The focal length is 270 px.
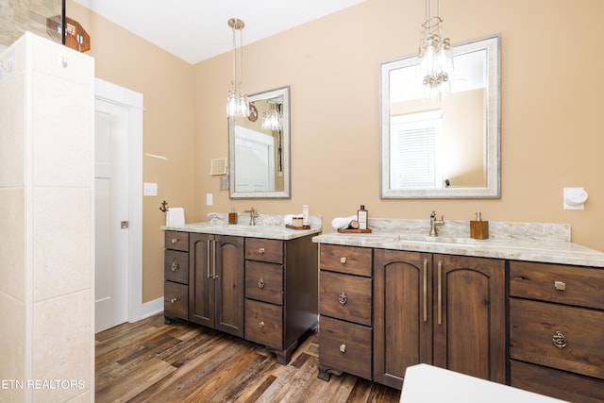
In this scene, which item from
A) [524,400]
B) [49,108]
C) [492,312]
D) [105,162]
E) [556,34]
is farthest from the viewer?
[105,162]

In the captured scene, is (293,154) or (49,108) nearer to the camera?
(49,108)

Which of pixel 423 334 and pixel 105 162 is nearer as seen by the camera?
pixel 423 334

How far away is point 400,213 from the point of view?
2.00 meters

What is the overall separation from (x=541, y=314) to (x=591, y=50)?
150 cm

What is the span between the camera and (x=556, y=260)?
1.17m

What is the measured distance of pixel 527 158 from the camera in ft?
5.46

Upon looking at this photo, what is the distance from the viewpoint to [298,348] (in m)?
2.07

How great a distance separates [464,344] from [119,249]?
269 centimetres

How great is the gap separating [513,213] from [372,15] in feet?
5.77

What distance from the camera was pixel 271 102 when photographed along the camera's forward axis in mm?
2539

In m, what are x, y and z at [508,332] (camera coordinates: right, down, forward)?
(0.96, 0.61, 1.27)

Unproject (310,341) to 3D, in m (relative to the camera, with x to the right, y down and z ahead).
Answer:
(0.07, 1.13, 2.19)

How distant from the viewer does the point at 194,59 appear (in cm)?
300

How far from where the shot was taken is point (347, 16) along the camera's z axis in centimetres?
221

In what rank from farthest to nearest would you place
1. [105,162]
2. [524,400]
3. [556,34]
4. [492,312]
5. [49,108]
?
[105,162] > [556,34] > [492,312] > [49,108] > [524,400]

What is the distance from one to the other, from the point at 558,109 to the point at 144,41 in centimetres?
335

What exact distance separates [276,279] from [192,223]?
1545mm

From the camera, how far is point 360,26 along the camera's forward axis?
216 centimetres

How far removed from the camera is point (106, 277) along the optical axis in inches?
92.2

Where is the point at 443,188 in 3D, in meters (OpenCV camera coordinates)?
(0.97, -0.09, 1.86)

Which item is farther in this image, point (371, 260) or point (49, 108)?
point (371, 260)

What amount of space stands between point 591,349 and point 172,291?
269 cm
